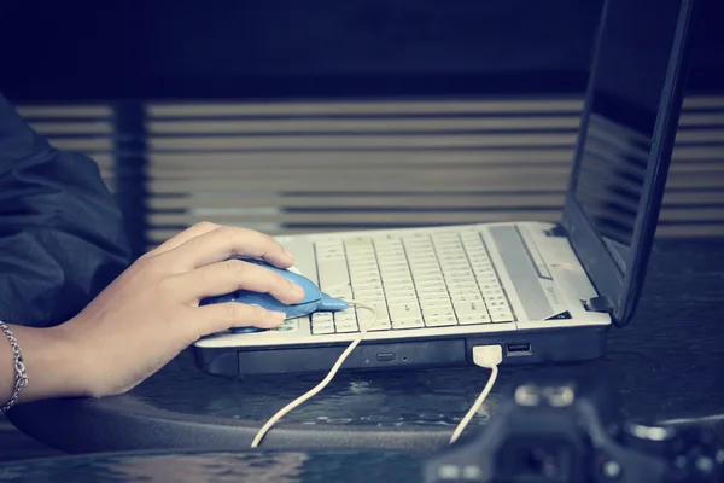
Relative to the camera, the laptop keyboard seen at (x=410, y=283) sits at a depth of 99.9 centimeters.
The camera is separated from the laptop base seen at (x=408, y=351) by 92.0 centimeters.
Taking depth into account, the laptop keyboard seen at (x=410, y=283) and the laptop base seen at (x=408, y=351) are 8.7 centimeters apart.
The vector from the blue computer mouse seen at (x=276, y=306) to the point at (x=410, y=297) has a length of 8.4 centimeters.
Measured from the camera, the blue computer mouse seen at (x=276, y=306) is 94.4 centimeters away.
The camera is separated from the point at (x=15, y=289) by 99.6 centimeters.
